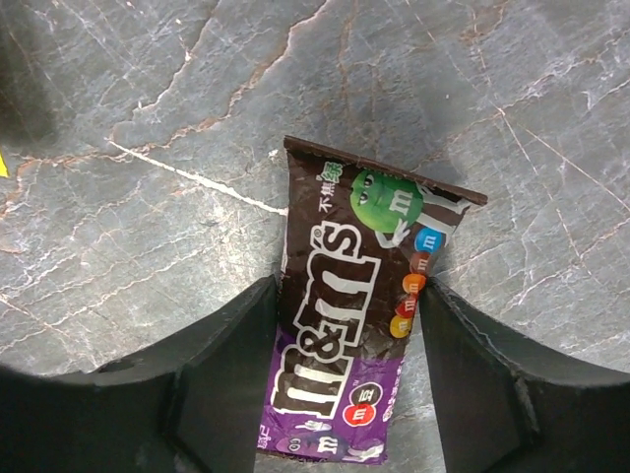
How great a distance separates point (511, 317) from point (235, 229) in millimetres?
106

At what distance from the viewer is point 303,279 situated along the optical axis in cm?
13.3

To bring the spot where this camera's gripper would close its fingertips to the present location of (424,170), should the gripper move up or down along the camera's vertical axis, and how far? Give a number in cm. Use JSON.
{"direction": "up", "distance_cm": 3.9}

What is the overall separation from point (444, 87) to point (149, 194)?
10.5cm

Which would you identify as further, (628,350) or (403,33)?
(628,350)

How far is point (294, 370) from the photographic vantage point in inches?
5.55

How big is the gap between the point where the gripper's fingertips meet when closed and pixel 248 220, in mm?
41

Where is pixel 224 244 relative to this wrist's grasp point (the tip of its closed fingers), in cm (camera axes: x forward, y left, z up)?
(0.5, 4.3, 1.4)

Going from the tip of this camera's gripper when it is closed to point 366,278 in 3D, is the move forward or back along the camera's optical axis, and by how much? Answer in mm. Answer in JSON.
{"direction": "back", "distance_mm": 20}

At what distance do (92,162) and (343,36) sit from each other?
93mm

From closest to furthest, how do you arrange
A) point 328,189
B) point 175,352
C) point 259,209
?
point 175,352 < point 328,189 < point 259,209

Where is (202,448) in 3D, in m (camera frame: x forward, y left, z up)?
(0.074, 0.019, -0.036)

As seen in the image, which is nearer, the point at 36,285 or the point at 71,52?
the point at 71,52

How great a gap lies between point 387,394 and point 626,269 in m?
0.097

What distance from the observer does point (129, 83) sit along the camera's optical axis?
140 mm

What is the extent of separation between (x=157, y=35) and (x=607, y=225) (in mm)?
161

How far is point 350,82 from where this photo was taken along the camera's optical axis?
0.133 metres

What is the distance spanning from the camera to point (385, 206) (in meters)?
0.122

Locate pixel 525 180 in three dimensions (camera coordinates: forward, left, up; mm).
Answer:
(137, -71, 19)

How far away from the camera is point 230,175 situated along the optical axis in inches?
5.75

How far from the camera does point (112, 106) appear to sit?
143mm

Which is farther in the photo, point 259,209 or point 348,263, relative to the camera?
point 259,209

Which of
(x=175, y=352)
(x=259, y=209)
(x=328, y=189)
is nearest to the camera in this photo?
(x=175, y=352)

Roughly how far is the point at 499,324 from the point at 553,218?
0.066 meters

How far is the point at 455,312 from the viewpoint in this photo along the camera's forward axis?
0.102 m

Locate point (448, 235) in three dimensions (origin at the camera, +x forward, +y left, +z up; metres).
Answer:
(0.124, -0.040, 0.000)

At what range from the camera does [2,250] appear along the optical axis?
6.40 inches
